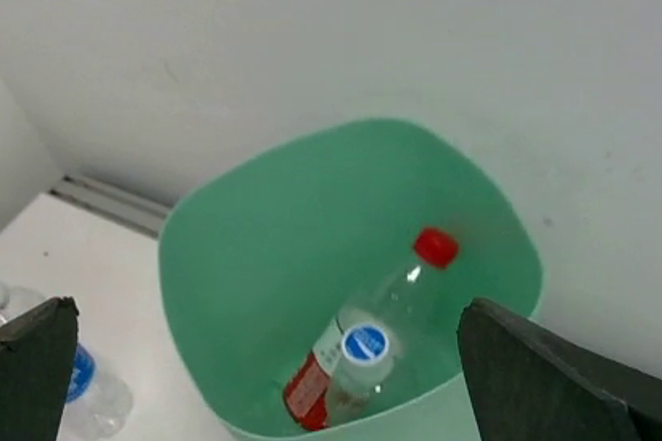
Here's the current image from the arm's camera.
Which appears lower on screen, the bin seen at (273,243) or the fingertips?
the fingertips
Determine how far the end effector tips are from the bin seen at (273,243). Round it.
around 35 cm
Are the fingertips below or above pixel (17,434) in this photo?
above
